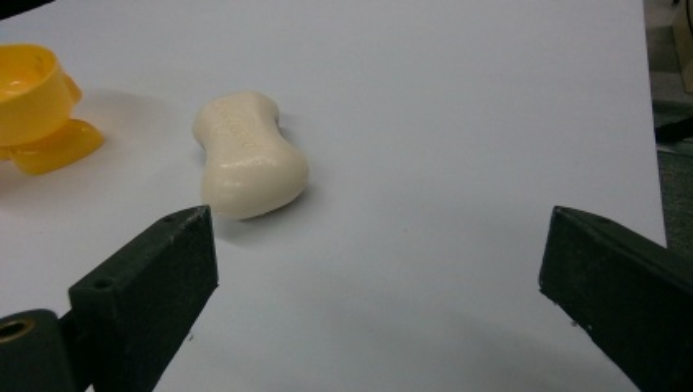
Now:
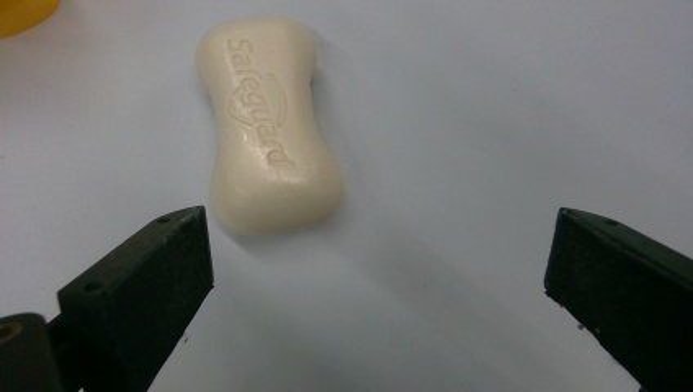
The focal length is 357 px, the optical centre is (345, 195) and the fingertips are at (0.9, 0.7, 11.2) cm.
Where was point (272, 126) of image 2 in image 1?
[245, 133]
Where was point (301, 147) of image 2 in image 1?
[267, 140]
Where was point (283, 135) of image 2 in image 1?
[254, 136]
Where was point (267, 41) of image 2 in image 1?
[240, 98]
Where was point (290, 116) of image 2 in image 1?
[258, 127]
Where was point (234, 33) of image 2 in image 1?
[216, 100]
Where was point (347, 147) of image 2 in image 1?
[315, 163]
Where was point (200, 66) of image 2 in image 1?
[195, 128]
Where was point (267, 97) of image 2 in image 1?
[241, 121]
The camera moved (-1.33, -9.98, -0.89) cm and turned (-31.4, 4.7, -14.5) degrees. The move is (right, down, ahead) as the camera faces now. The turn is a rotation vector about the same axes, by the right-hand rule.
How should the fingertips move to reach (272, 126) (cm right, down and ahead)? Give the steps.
Match in image 1: (245, 133)
Lens distortion: small
Without the rotation = (245, 133) rotated by (31.4, -4.7, 14.5) degrees = (229, -165)
Parallax in y = -165 − 126 = -291 px
Pixels from centre = -165 − 195 = -360 px
Depth = (focal length × move down − pixels from centre × move ahead) / parallax = (357 × (-9.98) − (-360) × (-0.89)) / (-291) = (-3562.86 − 320.4) / (-291) = -3883.26 / (-291) = 13.3 cm
Right of the camera = (x − centre x) × depth / focal length = (272 − 345) × 13.3 / 357 = -2.7 cm
Down from the camera = (y − centre y) × depth / focal length = (126 − 195) × 13.3 / 357 = -2.6 cm
From the fingertips = (right, down, depth) − fingertips = (-2.7, -2.6, 13.3) − (0.9, 0.7, 11.2) = (-3.6, -3.3, 2.1) cm
Between the fingers? no
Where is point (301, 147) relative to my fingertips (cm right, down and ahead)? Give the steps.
Match in image 1: (267, 140)
Lens distortion: small
Without the rotation = (267, 140) rotated by (31.4, -4.7, 14.5) degrees = (258, -141)
Parallax in y = -141 − 147 = -288 px
Pixels from centre = -141 − 195 = -336 px
Depth = (focal length × move down − pixels from centre × move ahead) / parallax = (357 × (-9.98) − (-336) × (-0.89)) / (-288) = (-3562.86 − 299.04) / (-288) = -3861.9 / (-288) = 13.4 cm
Right of the camera = (x − centre x) × depth / focal length = (301 − 345) × 13.4 / 357 = -1.7 cm
Down from the camera = (y − centre y) × depth / focal length = (147 − 195) × 13.4 / 357 = -1.8 cm
From the fingertips = (right, down, depth) − fingertips = (-1.7, -1.8, 13.4) − (0.9, 0.7, 11.2) = (-2.6, -2.5, 2.2) cm
Between the fingers? no
